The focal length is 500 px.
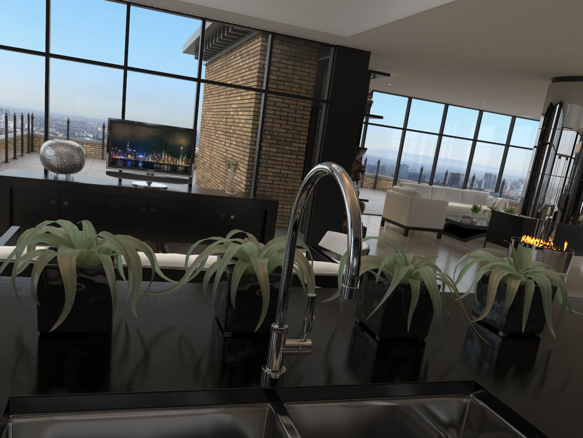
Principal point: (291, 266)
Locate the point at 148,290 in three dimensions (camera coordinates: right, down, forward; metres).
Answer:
(-0.39, 0.06, 1.36)

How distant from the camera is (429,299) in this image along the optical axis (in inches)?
48.7

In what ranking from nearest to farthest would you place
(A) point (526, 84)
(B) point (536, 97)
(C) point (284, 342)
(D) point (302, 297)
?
1. (C) point (284, 342)
2. (D) point (302, 297)
3. (A) point (526, 84)
4. (B) point (536, 97)

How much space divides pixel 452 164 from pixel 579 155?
588cm

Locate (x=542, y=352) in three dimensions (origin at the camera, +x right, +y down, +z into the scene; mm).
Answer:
(648, 221, 1299)

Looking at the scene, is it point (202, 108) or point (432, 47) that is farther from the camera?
point (202, 108)

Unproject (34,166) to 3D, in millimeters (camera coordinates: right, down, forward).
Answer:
(-3025, -1180, 5913)

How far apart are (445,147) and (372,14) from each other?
23.7 feet

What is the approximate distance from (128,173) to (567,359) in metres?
5.36

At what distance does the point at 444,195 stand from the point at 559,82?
17.9 ft

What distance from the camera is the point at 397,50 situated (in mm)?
6332

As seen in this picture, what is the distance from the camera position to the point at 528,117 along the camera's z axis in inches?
484

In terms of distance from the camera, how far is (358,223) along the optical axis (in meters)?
0.66

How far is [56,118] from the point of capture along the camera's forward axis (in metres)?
5.84

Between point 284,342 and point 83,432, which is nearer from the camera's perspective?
point 83,432

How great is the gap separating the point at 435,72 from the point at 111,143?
4.85 m

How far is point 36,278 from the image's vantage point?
3.05ft

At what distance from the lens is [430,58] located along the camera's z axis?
6556 mm

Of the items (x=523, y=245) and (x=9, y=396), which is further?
(x=523, y=245)

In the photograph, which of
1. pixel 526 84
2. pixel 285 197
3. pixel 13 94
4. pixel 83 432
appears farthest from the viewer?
pixel 526 84

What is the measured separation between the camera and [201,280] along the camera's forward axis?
9.12 ft

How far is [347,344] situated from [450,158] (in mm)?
11928

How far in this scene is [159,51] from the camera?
598cm
